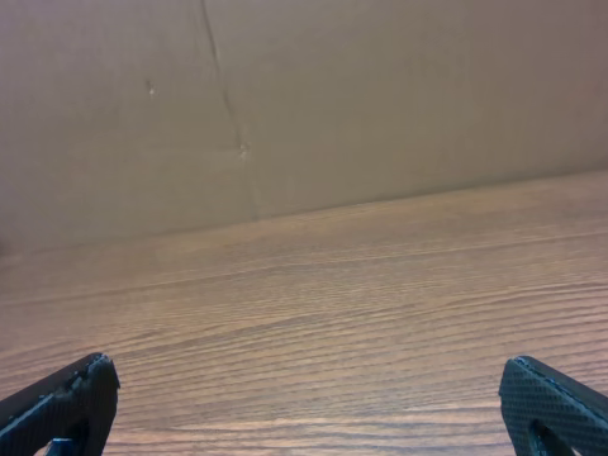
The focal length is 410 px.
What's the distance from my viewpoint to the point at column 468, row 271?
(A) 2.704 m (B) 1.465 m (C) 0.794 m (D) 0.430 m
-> (D)
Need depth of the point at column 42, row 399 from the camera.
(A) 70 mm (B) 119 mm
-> (A)
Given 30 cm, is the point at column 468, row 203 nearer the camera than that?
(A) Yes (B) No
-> (B)
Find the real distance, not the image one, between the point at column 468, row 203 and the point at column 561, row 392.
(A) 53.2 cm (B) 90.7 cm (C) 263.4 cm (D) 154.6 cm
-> (A)
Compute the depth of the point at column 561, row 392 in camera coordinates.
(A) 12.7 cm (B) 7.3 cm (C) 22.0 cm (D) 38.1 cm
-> (B)
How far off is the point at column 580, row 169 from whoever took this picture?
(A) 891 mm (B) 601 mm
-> (B)
